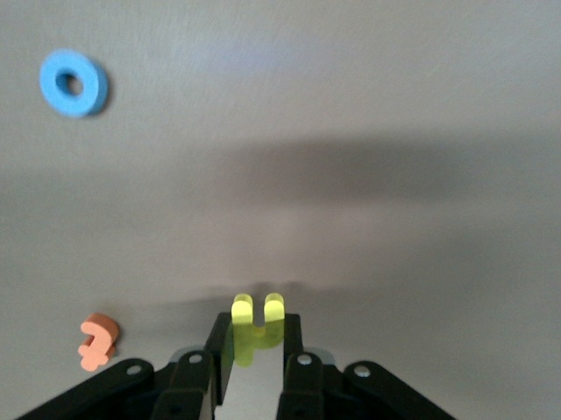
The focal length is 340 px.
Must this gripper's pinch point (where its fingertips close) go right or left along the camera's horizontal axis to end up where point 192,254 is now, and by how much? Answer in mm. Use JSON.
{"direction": "left", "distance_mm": 34}

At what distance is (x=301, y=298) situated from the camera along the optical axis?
6.82 inches

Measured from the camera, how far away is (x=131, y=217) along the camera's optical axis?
0.163 m

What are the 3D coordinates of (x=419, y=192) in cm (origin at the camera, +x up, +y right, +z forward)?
(0.9, 6.3, 15.7)

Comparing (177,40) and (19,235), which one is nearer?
(177,40)

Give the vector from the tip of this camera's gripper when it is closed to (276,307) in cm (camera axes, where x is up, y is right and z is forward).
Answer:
(1.9, 0.8, -1.9)

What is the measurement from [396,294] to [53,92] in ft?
0.596

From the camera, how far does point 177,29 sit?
0.459 ft

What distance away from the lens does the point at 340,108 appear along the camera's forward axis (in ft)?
0.483

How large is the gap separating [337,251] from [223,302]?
64mm

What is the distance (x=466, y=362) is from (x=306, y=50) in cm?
17.9

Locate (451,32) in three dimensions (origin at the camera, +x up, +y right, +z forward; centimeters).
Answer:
(7.3, 6.9, 13.8)

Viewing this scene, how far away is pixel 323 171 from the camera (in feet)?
0.508

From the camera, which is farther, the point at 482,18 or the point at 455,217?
the point at 455,217

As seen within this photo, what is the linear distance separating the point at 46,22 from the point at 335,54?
12.1 cm

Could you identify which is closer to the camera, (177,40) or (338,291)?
(177,40)

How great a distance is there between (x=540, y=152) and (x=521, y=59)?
0.136ft

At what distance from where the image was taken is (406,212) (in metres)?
0.159

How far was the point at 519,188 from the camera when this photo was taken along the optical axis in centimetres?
15.5

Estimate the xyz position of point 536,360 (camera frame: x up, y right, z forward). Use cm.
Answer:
(-8.0, 13.6, 18.0)

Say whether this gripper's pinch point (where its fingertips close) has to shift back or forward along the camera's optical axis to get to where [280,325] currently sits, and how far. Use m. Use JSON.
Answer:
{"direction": "back", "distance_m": 0.018}

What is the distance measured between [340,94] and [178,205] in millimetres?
89

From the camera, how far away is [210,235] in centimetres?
16.5

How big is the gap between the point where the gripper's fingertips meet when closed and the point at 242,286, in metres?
0.025

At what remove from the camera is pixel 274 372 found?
186 mm
